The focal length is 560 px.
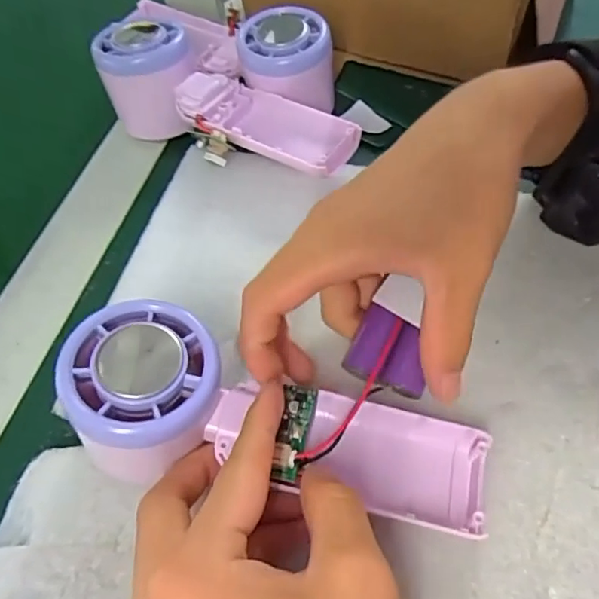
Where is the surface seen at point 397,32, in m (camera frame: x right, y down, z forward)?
(0.066, -0.178, 0.365)

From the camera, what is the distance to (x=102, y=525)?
0.23 meters

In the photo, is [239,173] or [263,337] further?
[239,173]

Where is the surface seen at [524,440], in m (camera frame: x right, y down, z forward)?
(0.096, 0.060, 0.234)

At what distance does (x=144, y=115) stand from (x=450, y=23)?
7.87 inches

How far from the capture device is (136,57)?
1.038 feet

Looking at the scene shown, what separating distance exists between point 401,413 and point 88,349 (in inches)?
4.93

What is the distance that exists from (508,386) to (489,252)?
7.6 cm

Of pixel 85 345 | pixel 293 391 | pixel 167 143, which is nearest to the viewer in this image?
pixel 85 345

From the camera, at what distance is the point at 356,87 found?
380 mm

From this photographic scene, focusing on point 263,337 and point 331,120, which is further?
point 331,120

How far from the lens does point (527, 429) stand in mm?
236

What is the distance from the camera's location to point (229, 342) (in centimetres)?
26.9

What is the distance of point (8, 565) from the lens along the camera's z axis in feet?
0.72

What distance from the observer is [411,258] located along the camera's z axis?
0.20m

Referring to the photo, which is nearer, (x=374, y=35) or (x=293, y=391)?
(x=293, y=391)

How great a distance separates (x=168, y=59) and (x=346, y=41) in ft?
0.44

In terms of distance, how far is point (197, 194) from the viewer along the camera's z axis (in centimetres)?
31.7

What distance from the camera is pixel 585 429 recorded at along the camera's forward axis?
233 millimetres

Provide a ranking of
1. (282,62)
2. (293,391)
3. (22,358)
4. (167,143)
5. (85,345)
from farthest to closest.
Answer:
(167,143) → (282,62) → (22,358) → (293,391) → (85,345)

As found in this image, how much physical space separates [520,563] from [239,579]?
0.12m

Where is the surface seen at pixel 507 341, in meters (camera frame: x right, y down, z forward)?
(0.099, 0.020, 0.259)

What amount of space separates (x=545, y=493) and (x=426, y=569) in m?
0.06
